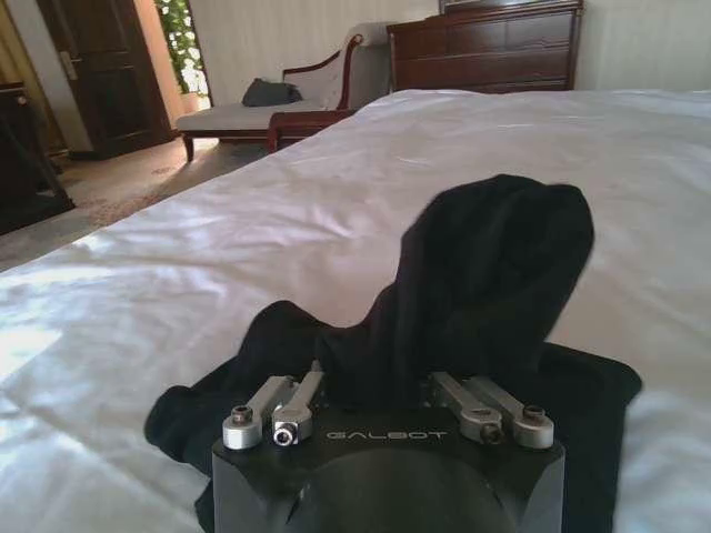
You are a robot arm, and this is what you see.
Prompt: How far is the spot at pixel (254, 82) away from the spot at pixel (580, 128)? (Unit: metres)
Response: 3.319 m

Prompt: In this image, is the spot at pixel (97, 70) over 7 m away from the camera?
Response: No

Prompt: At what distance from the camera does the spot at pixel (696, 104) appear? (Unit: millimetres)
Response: 971 mm

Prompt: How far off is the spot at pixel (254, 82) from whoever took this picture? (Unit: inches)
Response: 143.4 in

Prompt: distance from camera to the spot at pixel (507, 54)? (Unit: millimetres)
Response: 2613 mm

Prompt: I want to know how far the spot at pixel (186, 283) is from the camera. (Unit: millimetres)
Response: 458 mm

